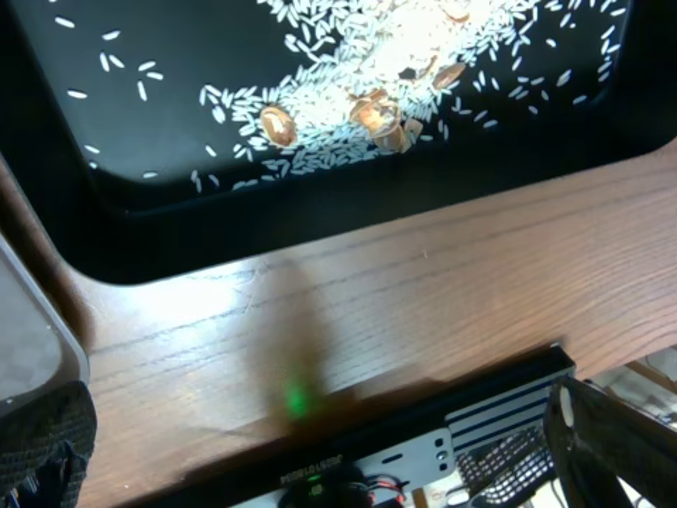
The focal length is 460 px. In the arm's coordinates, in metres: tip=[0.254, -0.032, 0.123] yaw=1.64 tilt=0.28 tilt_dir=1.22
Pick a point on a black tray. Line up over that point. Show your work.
Black tray: at (140, 230)
Where the gripper would land: (236, 179)
Offset right in the picture ≈ -0.044 m
Offset up in the picture ≈ -0.018 m
Picture right, in the arm's axes = (cos(yaw), sin(yaw)) = (cos(1.64), sin(1.64)) = (-0.069, 0.998)
Picture up, in the arm's axes = (-sin(yaw), cos(yaw)) = (-0.998, -0.069)
Move = offset right × picture right + offset up × picture up = -0.044 × (-0.069, 0.998) + (-0.018) × (-0.998, -0.069) = (0.021, -0.043) m
New position = tip + move = (0.254, -0.032) + (0.021, -0.043) = (0.275, -0.075) m
Distance to move = √(0.021² + (-0.043)²) = 0.048 m
Lined up before moving (within 0.02 m)? 0.048 ≥ 0.02, so no
